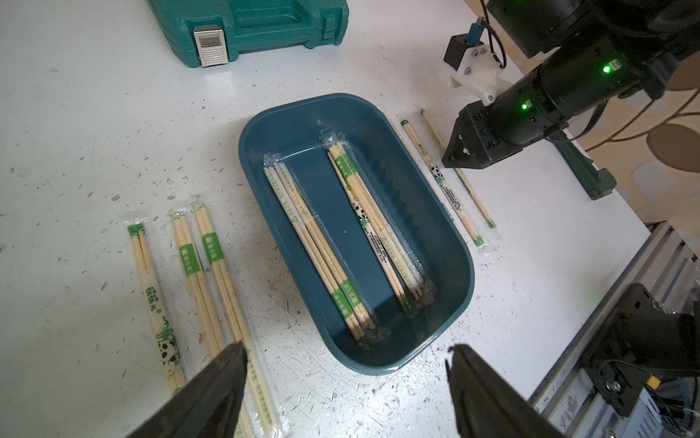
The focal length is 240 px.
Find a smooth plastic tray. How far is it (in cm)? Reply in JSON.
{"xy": [285, 130], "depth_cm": 26.2}
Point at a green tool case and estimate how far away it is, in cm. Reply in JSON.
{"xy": [210, 29], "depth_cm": 27.8}
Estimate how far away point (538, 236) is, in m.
0.370
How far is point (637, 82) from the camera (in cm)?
18.4
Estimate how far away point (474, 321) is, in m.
0.291
